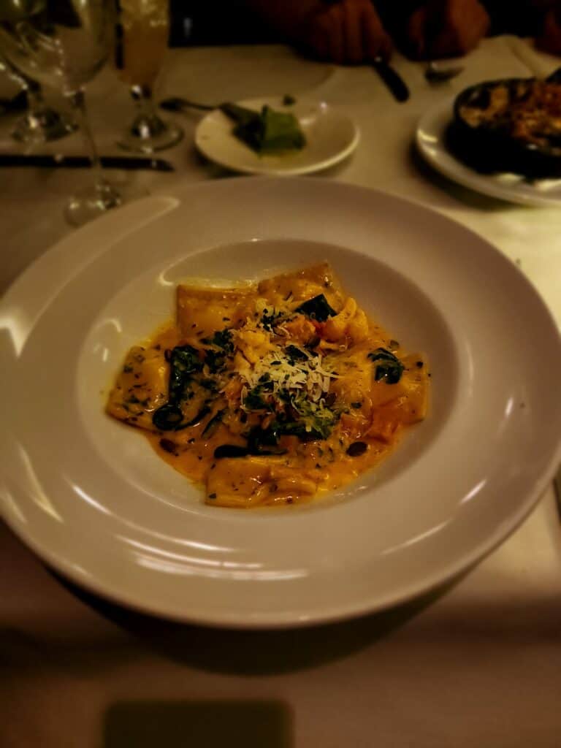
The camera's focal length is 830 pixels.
In real life, the wine glass base near (150, 134) is about 6 cm long.
The longest side of the wine glass stem near (87, 134) is approximately 8 cm.
The wine glass base near (150, 134) has a depth from the camera of 81 cm.
